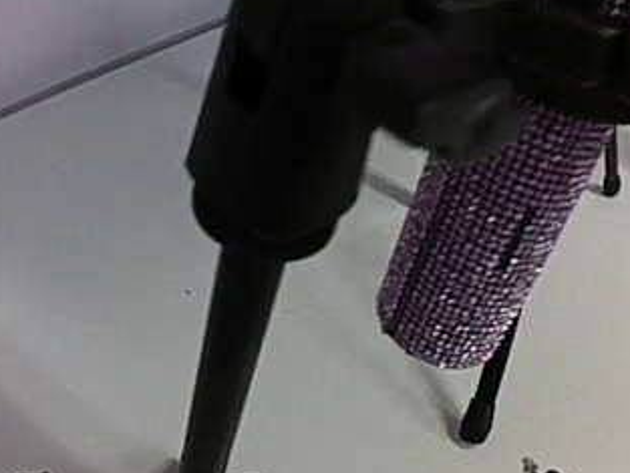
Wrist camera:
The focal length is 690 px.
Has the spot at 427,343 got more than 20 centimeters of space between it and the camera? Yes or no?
no

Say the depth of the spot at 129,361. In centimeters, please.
39.6 centimeters from the camera.

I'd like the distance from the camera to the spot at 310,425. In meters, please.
About 0.392 meters.

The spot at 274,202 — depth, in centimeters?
The depth is 9.6 centimeters.

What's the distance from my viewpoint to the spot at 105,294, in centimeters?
It's 42.8 centimeters away.

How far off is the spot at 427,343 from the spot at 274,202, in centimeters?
Somewhere around 9.0 centimeters.

